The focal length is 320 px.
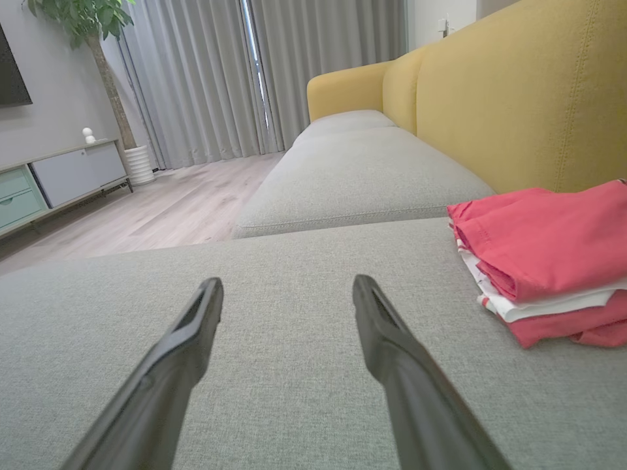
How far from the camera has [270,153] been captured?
3713 mm

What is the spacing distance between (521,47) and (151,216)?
206.0cm

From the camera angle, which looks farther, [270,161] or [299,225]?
[270,161]

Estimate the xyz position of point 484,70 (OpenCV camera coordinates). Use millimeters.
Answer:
(376, -361, 764)

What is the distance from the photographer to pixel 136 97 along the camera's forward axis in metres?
3.634

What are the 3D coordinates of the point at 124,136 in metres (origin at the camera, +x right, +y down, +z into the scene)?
(-1.877, -0.982, 3.096)

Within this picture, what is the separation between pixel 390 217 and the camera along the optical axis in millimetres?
620

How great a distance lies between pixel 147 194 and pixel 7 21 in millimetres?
1578

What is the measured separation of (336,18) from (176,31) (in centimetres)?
165.7

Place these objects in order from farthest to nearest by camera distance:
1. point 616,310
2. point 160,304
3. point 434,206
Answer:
point 434,206 > point 160,304 > point 616,310

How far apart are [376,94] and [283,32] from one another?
4.648ft

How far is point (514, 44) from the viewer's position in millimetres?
633

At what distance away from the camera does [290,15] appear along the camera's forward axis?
3.244 m

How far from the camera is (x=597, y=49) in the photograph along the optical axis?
0.475m

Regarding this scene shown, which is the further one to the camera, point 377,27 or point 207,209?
point 377,27

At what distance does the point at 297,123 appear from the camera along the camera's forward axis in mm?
3631

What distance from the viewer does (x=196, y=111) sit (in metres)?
3.662

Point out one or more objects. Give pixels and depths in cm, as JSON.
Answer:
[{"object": "backrest", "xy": [550, 97], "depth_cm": 53.7}]
